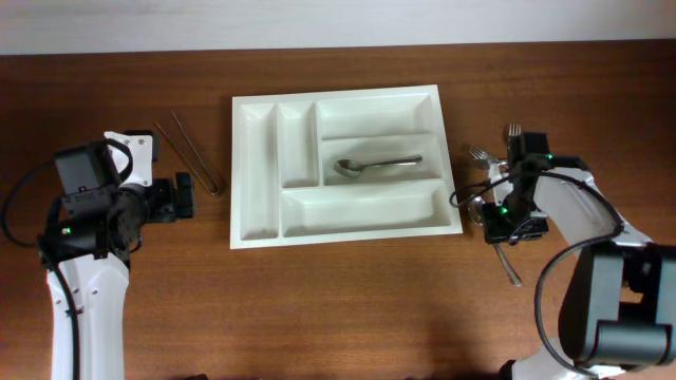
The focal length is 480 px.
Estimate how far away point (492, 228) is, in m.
0.813
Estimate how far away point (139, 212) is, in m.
0.621
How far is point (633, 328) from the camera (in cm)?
46.4
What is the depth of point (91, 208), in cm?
55.0
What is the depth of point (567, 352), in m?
0.498
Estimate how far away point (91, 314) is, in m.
0.451
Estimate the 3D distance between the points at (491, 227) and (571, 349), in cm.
34.1
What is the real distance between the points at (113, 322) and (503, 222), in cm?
60.1
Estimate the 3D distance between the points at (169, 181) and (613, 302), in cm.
55.3
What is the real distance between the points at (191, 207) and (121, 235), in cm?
18.5
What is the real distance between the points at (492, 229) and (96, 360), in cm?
61.7
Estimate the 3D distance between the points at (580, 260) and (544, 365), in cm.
18.6
